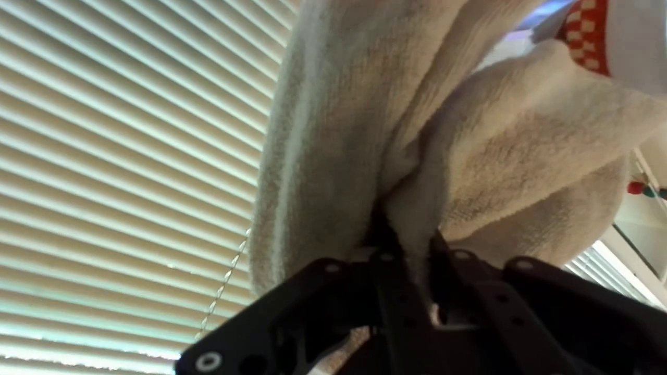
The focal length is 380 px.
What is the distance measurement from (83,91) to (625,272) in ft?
4.282

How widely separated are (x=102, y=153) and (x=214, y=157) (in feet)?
0.358

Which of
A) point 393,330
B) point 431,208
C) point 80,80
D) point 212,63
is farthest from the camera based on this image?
point 212,63

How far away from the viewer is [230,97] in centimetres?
43.1

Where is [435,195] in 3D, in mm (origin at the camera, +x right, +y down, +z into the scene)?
(34, 2, 132)

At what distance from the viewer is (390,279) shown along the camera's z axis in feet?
0.353

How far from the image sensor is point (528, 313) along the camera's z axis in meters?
0.091

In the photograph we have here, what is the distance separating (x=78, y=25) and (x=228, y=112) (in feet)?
0.503

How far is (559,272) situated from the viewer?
0.381ft

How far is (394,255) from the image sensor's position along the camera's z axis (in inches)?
5.04

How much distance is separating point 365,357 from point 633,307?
0.073 meters

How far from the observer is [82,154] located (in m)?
0.368

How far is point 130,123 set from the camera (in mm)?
384

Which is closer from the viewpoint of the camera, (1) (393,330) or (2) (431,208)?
(1) (393,330)

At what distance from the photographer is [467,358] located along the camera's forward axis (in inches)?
3.38

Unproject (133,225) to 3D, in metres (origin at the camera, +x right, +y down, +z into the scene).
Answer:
(-0.217, 0.038, 0.408)

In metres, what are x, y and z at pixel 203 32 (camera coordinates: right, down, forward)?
(-0.138, -0.164, 0.396)

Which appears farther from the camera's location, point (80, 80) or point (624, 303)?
point (80, 80)

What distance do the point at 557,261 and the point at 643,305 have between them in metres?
0.049

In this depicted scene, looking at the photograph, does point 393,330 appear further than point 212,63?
No

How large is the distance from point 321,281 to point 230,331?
0.099 feet

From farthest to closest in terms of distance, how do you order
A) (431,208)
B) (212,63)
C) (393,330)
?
(212,63)
(431,208)
(393,330)

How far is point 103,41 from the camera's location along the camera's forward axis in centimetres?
35.6
